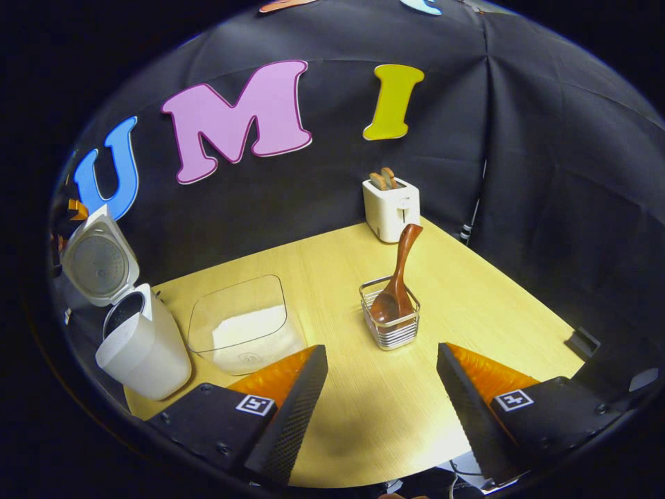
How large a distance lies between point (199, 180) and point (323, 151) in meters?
0.34

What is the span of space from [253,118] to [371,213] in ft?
1.50

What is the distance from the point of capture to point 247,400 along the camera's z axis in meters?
0.07

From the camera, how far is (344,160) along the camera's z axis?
1.948 feet

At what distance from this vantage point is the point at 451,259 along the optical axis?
0.51 meters

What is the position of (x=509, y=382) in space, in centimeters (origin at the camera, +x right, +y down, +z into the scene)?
(8.2, 7.4, 6.3)

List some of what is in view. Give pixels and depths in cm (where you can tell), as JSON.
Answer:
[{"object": "white toaster", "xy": [391, 206], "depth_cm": 55.3}, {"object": "wooden table", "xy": [483, 291], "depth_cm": 39.5}, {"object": "wooden spoon", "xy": [398, 285], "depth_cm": 33.0}, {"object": "wire chopstick holder", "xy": [391, 324]}, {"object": "white rice cooker", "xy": [140, 343]}]

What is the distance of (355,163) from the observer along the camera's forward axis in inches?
24.06

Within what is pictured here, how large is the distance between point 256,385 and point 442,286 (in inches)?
17.74

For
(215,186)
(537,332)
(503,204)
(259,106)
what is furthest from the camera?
(503,204)

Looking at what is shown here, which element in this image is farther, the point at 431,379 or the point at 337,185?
the point at 337,185

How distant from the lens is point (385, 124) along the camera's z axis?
54.0 cm

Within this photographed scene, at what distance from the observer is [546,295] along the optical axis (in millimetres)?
485

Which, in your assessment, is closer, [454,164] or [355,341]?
[355,341]

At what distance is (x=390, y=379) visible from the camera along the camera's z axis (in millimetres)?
291

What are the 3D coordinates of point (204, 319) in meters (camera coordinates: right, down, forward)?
(-0.274, 0.157, 0.389)

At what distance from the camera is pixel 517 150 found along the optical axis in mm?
458

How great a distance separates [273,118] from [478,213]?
0.78 meters
